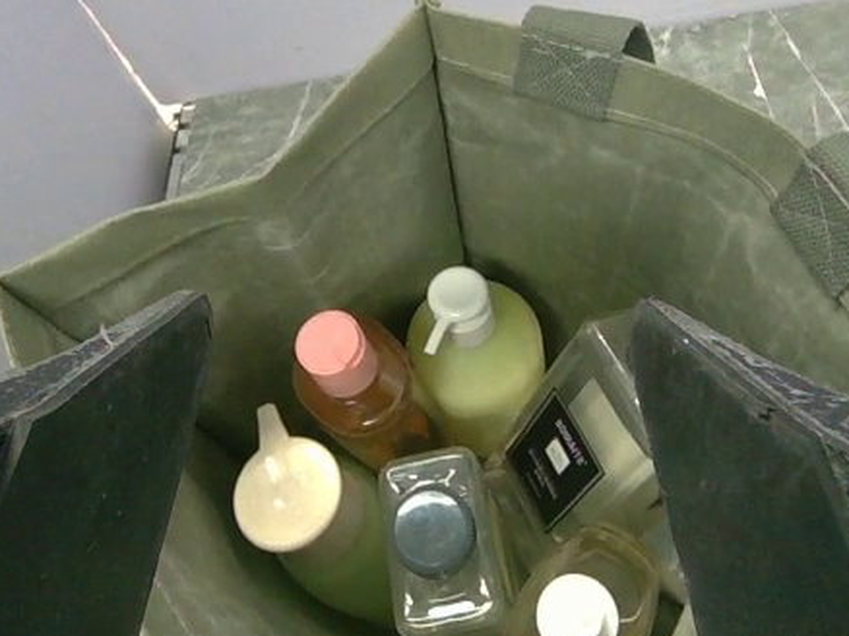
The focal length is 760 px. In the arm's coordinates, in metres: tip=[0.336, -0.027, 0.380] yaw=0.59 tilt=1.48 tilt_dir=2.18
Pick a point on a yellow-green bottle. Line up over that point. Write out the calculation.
Yellow-green bottle: at (473, 336)
Where the gripper would land: (514, 550)
Gap right in the picture ≈ -0.016 m
Gap up in the picture ≈ 0.104 m
Picture right, in the arm's axes = (cos(yaw), sin(yaw)) = (cos(0.59), sin(0.59)) = (0.831, 0.556)
Picture up, in the arm's axes = (-sin(yaw), cos(yaw)) = (-0.556, 0.831)
Move = gap right × picture right + gap up × picture up = -0.016 × (0.831, 0.556) + 0.104 × (-0.556, 0.831) = (-0.071, 0.078) m
New position = tip + move = (0.336, -0.027) + (-0.071, 0.078) = (0.265, 0.051) m
Length of the move = √((-0.071)² + 0.078²) = 0.105 m
Already lined up (within 0.02 m)? 0.105 ≥ 0.02, so no
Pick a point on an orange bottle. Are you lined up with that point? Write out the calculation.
Orange bottle: at (353, 369)
Where the gripper would land: (514, 550)
Gap right in the picture ≈ -0.064 m
Gap up in the picture ≈ 0.067 m
Picture right, in the arm's axes = (cos(yaw), sin(yaw)) = (cos(0.59), sin(0.59)) = (0.831, 0.556)
Picture up, in the arm's axes = (-sin(yaw), cos(yaw)) = (-0.556, 0.831)
Move = gap right × picture right + gap up × picture up = -0.064 × (0.831, 0.556) + 0.067 × (-0.556, 0.831) = (-0.090, 0.020) m
New position = tip + move = (0.336, -0.027) + (-0.090, 0.020) = (0.246, -0.007) m
Length of the move = √((-0.090)² + 0.020²) = 0.092 m
Lined up (within 0.02 m)? 0.092 ≥ 0.02, so no
